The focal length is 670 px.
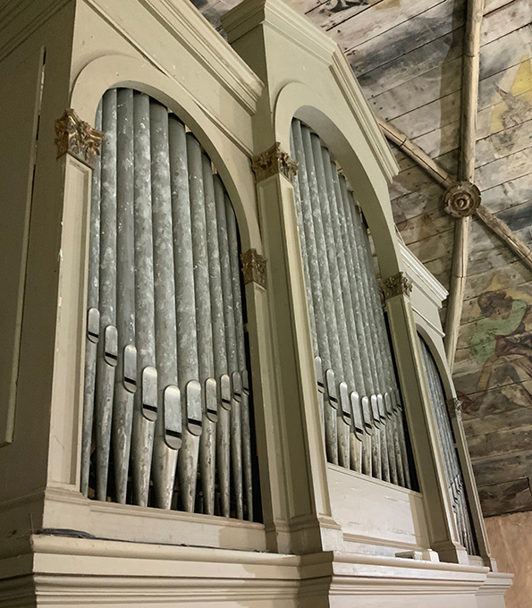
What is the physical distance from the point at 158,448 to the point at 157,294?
2.23 feet

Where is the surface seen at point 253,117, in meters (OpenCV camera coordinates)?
(-0.08, -1.16, 4.16)

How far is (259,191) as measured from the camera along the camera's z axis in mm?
3887

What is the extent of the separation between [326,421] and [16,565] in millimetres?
2100

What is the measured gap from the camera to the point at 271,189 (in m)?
3.86

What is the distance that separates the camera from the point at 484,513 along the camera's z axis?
387 inches

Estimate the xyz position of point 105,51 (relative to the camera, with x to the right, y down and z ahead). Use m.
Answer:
(-0.73, -1.16, 3.07)

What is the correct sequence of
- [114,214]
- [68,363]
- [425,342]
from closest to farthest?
[68,363] < [114,214] < [425,342]

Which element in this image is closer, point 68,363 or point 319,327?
point 68,363

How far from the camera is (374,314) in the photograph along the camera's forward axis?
502 cm

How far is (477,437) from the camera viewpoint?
9859mm

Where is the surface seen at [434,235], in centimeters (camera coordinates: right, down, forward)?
(233, -95, 926)

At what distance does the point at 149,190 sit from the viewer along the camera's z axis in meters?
3.11

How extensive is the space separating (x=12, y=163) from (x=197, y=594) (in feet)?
6.25

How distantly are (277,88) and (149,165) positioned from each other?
151 centimetres

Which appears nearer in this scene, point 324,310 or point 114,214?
point 114,214

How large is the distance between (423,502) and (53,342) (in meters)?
3.18

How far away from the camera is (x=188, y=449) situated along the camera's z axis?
8.92ft

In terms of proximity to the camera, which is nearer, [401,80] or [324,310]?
[324,310]

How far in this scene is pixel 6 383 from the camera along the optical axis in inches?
92.9

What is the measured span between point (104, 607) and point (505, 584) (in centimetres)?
521

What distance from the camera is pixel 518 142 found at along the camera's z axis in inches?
328

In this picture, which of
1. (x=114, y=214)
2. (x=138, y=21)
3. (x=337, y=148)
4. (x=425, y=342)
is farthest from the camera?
(x=425, y=342)
